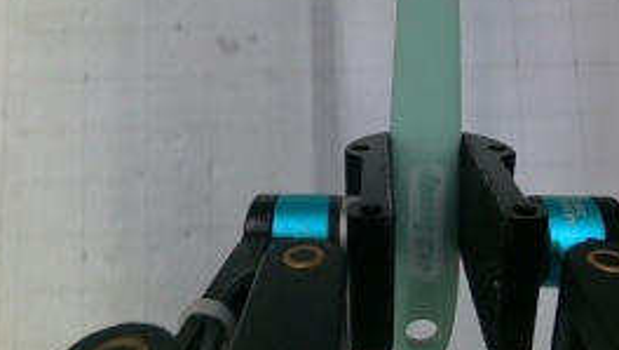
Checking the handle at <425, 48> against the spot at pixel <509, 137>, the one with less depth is the handle at <425, 48>.
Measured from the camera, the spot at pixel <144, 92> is 0.203 meters away.
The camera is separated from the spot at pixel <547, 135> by 0.184 meters.
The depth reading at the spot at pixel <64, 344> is 0.200 meters.
